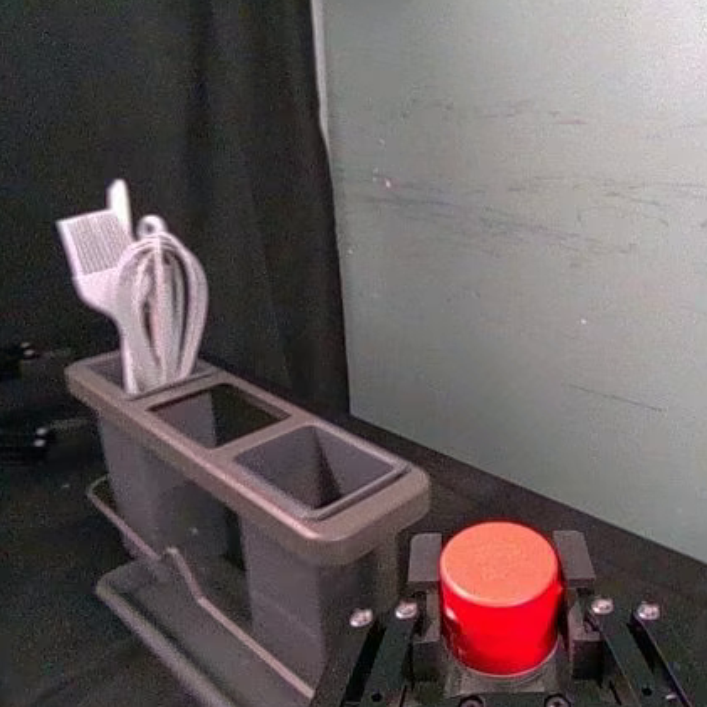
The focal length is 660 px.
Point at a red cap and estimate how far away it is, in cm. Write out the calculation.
Pixel: (499, 576)
Endpoints: (501, 523), (501, 674)
Size in pixels = 674 - 523 = 151 px
True size: about 2.8 cm
Distance = focal length * true size / size in pixels = 660 * 2.8 / 151 = 12.2 cm
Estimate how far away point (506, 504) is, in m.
0.528
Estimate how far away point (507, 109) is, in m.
0.808
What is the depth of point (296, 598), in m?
0.269
